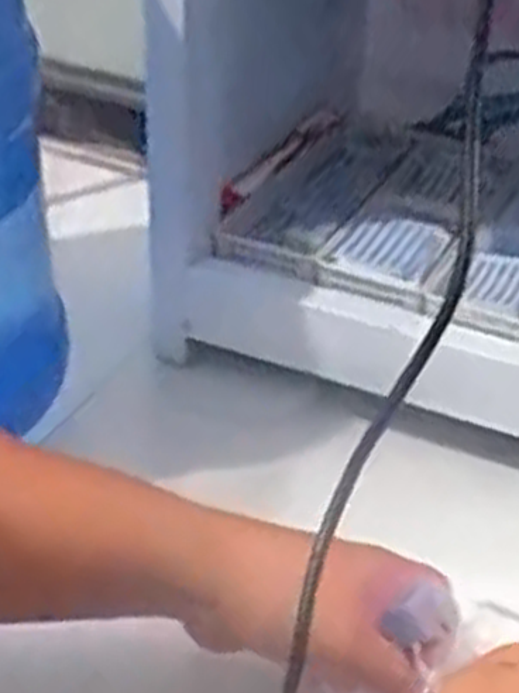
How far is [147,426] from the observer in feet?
2.684

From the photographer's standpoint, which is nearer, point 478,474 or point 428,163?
point 478,474

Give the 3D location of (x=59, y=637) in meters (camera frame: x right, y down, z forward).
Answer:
(-0.105, 0.152, 0.583)

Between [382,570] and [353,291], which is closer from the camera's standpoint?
[382,570]

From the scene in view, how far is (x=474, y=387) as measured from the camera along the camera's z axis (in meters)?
0.703

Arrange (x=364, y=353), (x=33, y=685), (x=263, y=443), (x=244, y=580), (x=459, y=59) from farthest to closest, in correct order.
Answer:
(x=459, y=59)
(x=263, y=443)
(x=364, y=353)
(x=33, y=685)
(x=244, y=580)

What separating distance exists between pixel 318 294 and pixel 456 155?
23.5cm

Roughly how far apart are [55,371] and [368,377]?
19.6cm

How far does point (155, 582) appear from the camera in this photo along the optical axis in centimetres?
47.6

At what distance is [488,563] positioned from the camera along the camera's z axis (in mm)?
721

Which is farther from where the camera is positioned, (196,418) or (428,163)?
(428,163)

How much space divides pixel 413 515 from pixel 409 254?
17.6cm

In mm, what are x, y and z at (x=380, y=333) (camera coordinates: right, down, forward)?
(75, -8, 701)

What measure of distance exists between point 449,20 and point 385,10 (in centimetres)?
8.9

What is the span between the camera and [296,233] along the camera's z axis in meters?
0.749

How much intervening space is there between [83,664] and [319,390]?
26.8 cm

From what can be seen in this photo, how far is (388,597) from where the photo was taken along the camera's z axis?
20.04 inches

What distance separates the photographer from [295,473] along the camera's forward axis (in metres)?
0.769

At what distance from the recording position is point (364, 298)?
72.0cm

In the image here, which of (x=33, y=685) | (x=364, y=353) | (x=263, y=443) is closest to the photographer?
(x=33, y=685)

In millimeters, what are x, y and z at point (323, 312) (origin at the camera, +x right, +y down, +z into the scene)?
(41, -21, 714)

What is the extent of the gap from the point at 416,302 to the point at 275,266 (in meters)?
0.103

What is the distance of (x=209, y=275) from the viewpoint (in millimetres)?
745
